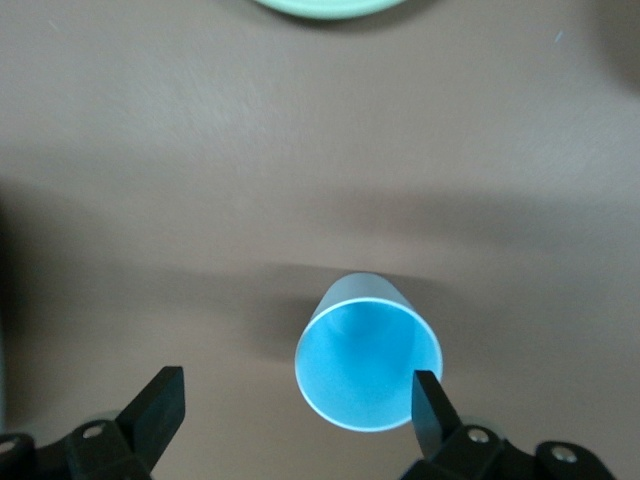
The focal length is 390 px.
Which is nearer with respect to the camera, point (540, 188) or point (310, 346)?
point (310, 346)

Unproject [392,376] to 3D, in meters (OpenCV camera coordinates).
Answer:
(0.043, 0.083, 0.242)

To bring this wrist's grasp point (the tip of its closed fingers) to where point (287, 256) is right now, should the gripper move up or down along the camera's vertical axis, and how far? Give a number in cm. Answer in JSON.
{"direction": "up", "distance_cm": 5.3}

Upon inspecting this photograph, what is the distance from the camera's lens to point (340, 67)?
0.25 meters

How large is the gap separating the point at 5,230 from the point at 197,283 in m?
0.15

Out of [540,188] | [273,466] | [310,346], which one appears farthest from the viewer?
[273,466]

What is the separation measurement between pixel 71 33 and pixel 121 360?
239 millimetres

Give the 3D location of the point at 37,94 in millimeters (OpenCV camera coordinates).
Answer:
(-197, -103, 265)

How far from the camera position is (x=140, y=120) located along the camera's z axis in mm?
265

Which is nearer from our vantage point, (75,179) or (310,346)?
(310,346)

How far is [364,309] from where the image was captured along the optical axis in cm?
28.6

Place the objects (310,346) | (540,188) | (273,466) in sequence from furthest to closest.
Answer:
(273,466) → (540,188) → (310,346)

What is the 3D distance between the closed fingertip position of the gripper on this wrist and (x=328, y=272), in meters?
0.13

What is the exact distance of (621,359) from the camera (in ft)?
0.94

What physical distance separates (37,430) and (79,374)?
0.227ft

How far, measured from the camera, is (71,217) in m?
0.28

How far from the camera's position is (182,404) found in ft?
0.49

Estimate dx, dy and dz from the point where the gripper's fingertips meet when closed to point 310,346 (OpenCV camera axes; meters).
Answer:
(0.002, 0.001, 0.078)

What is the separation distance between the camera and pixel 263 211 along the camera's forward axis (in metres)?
0.28

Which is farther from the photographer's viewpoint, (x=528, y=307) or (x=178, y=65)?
(x=528, y=307)

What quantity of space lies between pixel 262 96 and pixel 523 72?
170 mm

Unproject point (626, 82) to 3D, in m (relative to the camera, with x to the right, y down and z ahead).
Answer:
(0.193, -0.103, 0.245)

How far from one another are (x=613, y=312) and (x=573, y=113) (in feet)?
0.48

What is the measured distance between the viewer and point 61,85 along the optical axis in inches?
10.36

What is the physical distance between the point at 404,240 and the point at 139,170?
194mm

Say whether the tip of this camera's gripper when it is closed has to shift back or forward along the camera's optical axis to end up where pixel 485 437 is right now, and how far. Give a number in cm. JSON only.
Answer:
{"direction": "back", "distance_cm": 6.1}

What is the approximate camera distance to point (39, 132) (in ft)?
0.89
